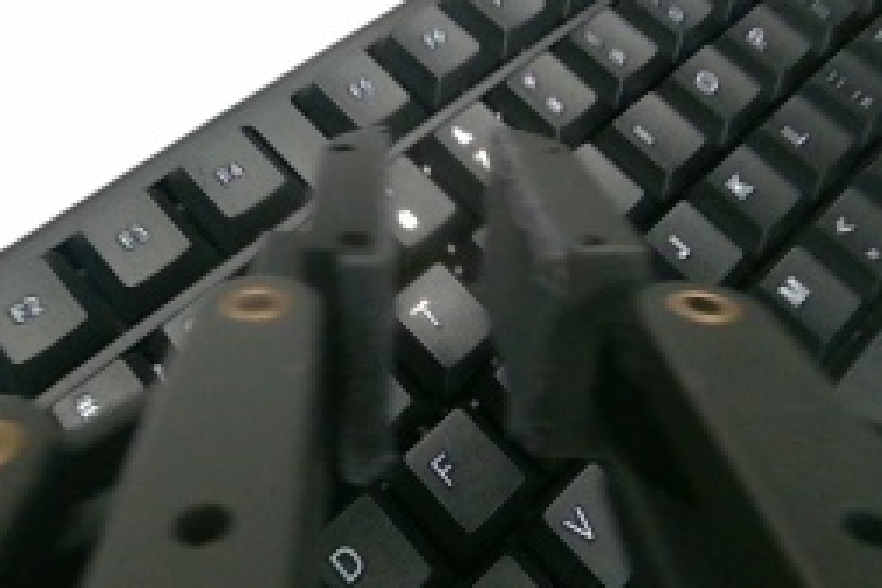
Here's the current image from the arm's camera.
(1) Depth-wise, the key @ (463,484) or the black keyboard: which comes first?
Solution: The key
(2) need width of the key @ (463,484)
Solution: 1.5 centimetres
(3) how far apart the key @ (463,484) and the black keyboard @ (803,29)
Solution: 12.0 centimetres
